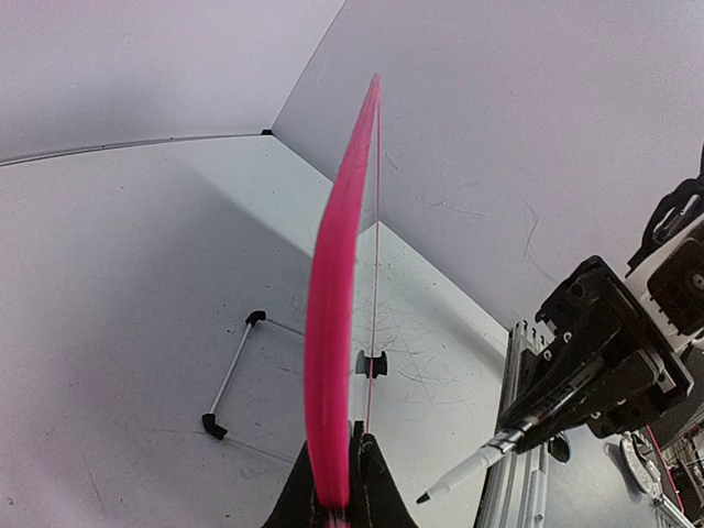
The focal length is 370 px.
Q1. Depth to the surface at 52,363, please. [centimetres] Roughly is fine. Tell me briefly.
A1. The estimated depth of the surface at 52,363 from the camera is 24 centimetres.

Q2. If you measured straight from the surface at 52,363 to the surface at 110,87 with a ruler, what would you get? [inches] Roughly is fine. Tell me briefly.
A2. Taking depth into account, the surface at 52,363 and the surface at 110,87 are 17 inches apart.

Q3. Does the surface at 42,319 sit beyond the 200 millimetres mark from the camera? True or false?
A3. True

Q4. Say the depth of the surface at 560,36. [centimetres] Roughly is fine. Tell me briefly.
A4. The surface at 560,36 sits 56 centimetres from the camera.

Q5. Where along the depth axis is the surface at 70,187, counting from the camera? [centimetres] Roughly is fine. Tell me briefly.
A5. The surface at 70,187 appears at a camera distance of 39 centimetres.

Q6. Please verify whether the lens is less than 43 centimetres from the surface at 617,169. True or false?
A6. False

